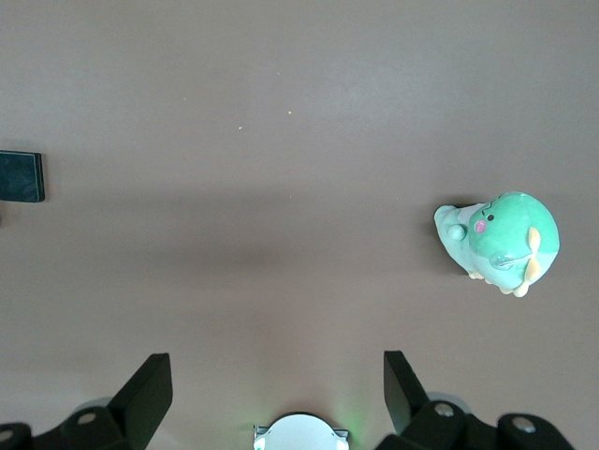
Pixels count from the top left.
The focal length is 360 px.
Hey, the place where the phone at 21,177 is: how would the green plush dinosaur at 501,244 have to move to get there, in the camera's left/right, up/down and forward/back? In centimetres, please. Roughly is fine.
left by 71, up by 10 and forward by 16
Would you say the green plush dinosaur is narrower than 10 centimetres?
Nope
